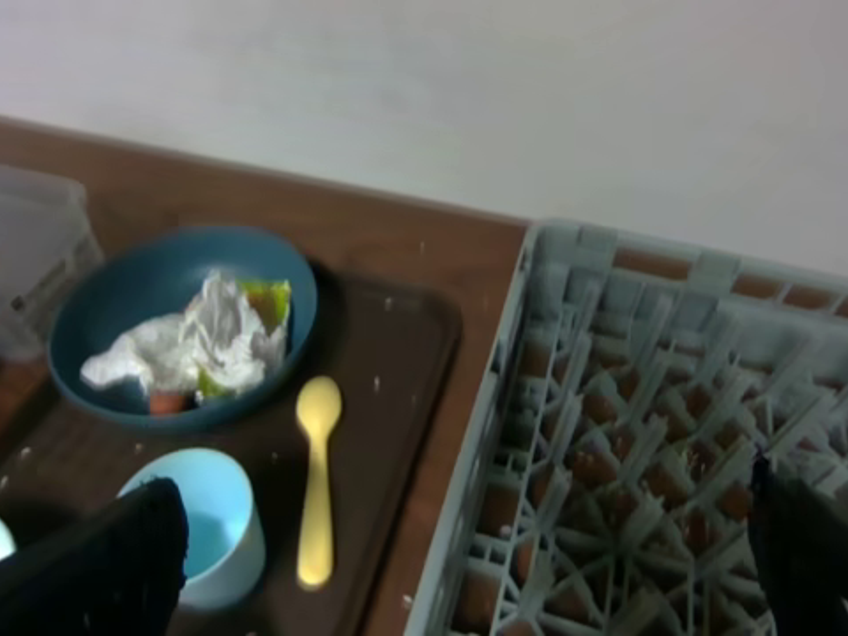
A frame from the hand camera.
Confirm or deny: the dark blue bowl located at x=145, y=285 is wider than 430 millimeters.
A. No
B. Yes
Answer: A.
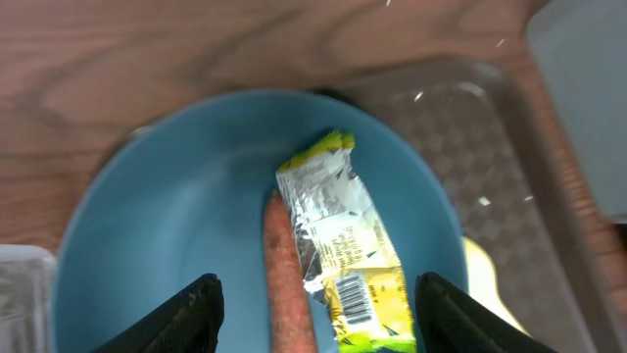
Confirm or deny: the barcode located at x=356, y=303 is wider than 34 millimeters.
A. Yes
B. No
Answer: B.
